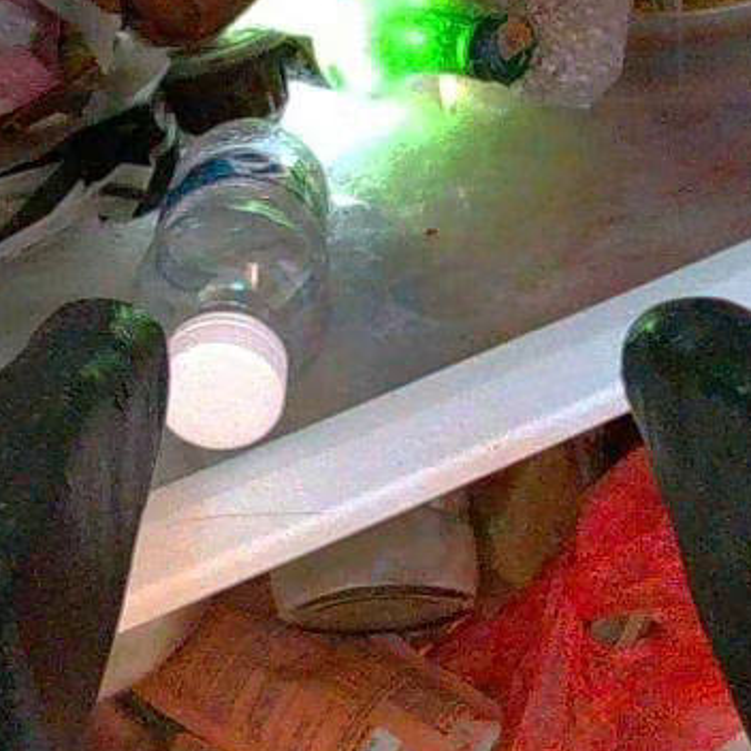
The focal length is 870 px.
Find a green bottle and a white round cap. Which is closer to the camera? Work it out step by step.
Green bottle: at (382, 35), depth ≈ 42.2 cm
White round cap: at (231, 365), depth ≈ 19.4 cm
Compare the depths: 19.4 < 42.2
Closer to the camera: white round cap
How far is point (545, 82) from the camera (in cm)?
37.5
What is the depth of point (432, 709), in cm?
30.7
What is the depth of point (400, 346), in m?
0.252
